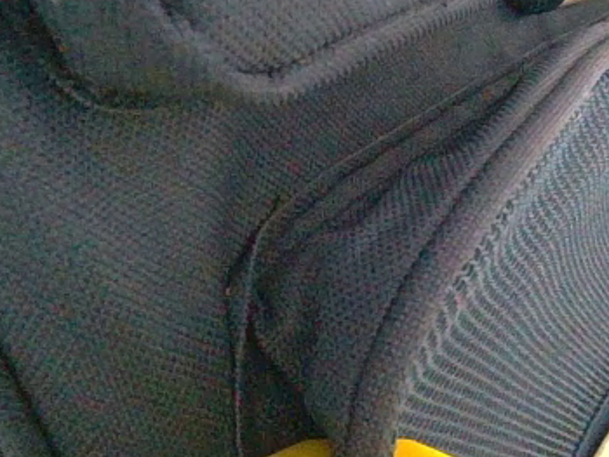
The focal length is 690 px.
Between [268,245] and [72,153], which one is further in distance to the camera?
[268,245]

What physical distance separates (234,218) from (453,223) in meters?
0.03

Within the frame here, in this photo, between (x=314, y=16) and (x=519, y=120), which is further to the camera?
(x=519, y=120)

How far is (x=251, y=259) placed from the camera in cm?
9.6

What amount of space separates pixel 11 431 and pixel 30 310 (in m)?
0.01

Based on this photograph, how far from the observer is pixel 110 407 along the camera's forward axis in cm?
8.7

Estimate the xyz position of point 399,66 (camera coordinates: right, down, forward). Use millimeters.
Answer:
(16, -27, 114)

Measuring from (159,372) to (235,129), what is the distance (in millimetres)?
33

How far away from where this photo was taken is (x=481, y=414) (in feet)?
0.36

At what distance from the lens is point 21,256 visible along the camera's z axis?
0.07m

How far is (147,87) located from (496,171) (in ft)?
0.17

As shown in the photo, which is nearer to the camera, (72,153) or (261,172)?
(72,153)

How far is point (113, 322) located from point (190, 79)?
32mm

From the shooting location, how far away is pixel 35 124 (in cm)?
7.3

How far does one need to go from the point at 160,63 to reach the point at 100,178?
18mm

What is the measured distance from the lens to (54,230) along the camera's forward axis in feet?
0.25

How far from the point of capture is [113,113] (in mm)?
78

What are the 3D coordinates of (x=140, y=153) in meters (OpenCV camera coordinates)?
(-0.019, -0.009, 0.082)

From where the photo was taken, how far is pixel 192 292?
0.300ft

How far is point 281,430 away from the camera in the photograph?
0.10 m

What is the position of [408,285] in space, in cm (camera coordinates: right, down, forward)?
(1.3, 0.7, 8.3)
